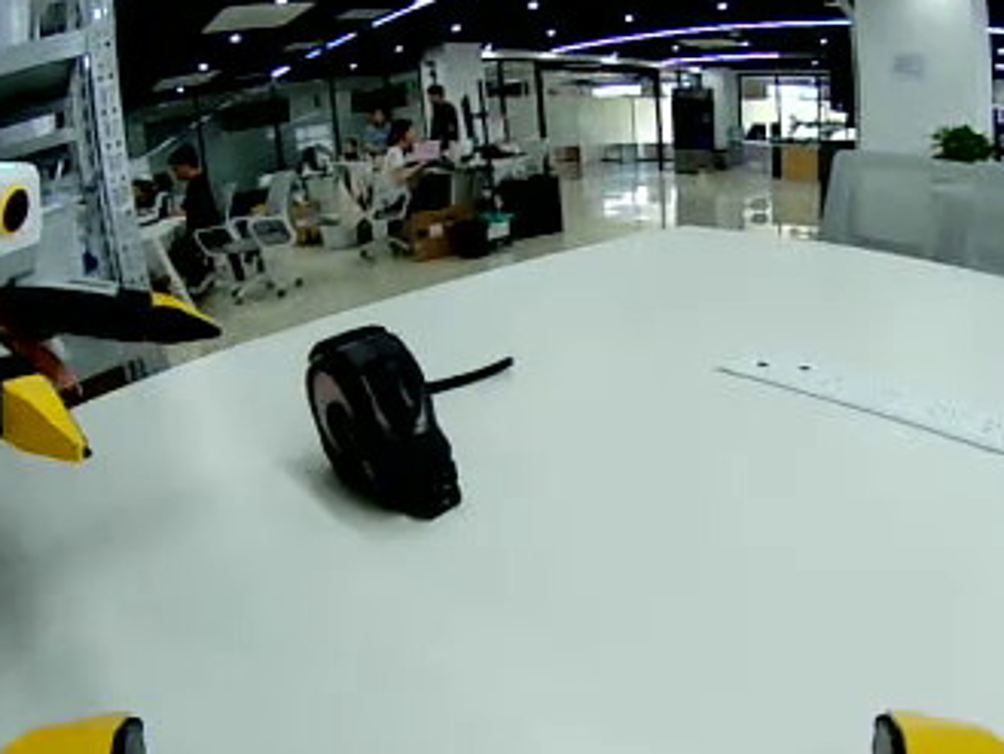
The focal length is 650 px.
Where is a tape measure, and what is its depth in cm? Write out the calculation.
Position in the image: (376, 416)
Edge pixels: (374, 501), (411, 353)
Size in pixels = sqrt((411 - 374)^2 + (501 - 353)^2) = 153 px
Physical size ≈ 8.0 cm
Distance = focal length * physical size / size in pixels = 650 * 8.0 / 153 = 34.0 cm
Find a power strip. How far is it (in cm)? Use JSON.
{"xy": [907, 416], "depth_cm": 37.8}
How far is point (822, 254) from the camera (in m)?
0.85
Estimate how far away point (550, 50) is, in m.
5.46
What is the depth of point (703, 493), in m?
0.32
